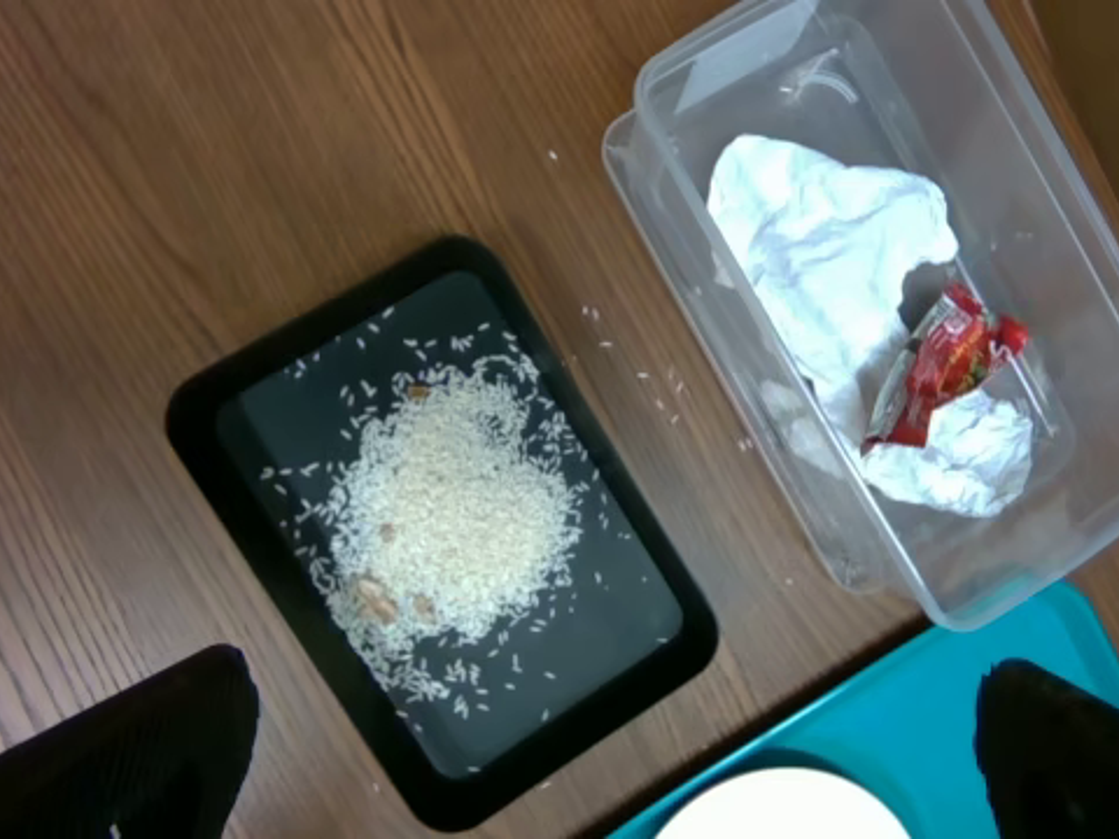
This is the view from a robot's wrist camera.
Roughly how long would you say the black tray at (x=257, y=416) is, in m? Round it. Roughly 0.29 m.
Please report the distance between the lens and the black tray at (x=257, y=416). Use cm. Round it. I'd estimate 41 cm.
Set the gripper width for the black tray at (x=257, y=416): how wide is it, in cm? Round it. Roughly 20 cm.
